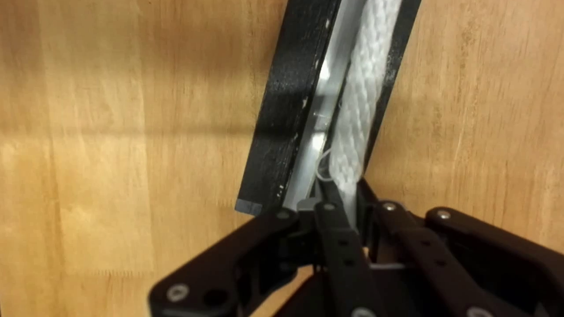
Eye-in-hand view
Report the point-to-point distance between the spot at pixel 85,119 and the spot at pixel 283,126. Use cm. Digits only.
17.0
How far is the spot at pixel 423,264 from me, looking through this camera (cm)? Digits only.
8.8
How far is the spot at pixel 248,90 from me, looking through this camera (cm)? Digits only.
24.1
Estimate the distance that separates the spot at pixel 248,90 and the spot at pixel 527,69. Use cm. Digits only.
19.6
